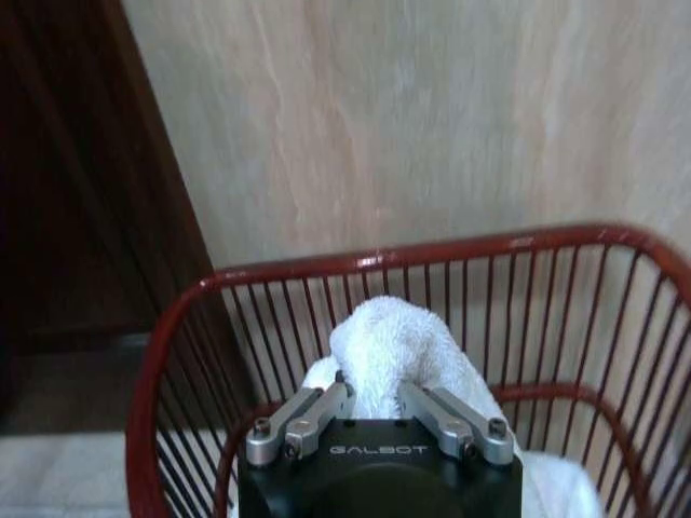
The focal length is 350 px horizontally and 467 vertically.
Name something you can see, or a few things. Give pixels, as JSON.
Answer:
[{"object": "hamper", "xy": [270, 276]}, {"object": "wall", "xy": [433, 119]}]

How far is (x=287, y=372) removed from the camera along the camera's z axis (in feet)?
1.420
